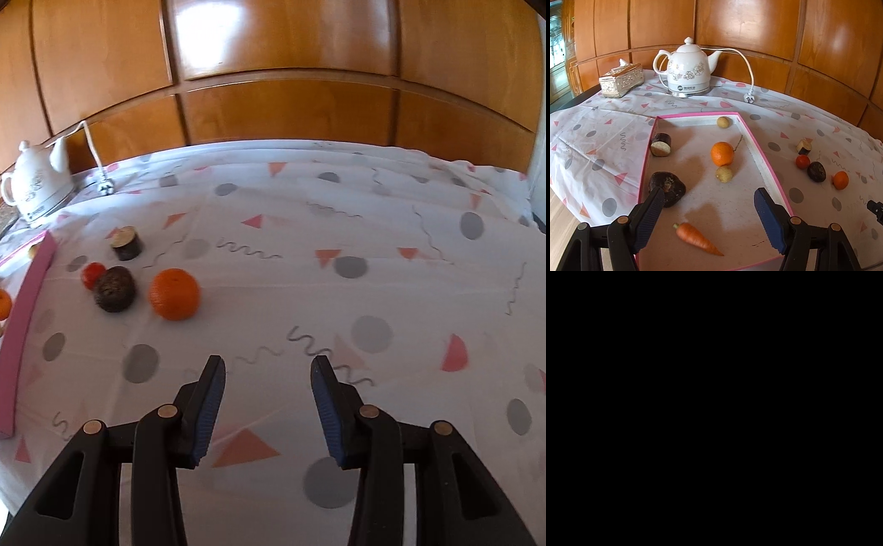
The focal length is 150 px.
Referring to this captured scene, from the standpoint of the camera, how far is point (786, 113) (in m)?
0.412

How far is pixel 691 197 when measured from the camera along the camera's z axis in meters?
0.195

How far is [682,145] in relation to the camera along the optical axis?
0.277 meters

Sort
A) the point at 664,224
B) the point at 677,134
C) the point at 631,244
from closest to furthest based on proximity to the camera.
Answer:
the point at 631,244
the point at 664,224
the point at 677,134

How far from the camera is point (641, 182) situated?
0.579 feet

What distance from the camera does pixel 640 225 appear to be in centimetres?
6.3

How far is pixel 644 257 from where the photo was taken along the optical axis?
11.5 cm

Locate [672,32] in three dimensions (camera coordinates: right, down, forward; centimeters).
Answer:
(-17.5, -43.6, 50.8)

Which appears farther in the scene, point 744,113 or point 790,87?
point 790,87

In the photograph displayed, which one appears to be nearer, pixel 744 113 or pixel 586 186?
pixel 586 186

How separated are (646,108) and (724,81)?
0.999ft

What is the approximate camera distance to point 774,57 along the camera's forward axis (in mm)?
463

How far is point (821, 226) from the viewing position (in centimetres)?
16.2

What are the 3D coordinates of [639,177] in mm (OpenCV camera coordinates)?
(-122, 65, 213)

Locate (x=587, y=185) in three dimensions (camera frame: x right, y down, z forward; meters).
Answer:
(-0.224, 0.082, 0.180)

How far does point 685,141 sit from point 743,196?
152 millimetres

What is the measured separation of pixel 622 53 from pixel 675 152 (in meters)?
0.739

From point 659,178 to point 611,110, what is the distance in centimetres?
35.5

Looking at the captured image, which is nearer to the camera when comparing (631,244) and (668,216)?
(631,244)

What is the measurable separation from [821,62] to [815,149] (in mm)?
333

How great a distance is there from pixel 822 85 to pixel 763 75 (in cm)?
23.7

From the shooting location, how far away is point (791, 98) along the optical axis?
50.1 cm

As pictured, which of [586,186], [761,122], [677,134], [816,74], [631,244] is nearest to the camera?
[631,244]
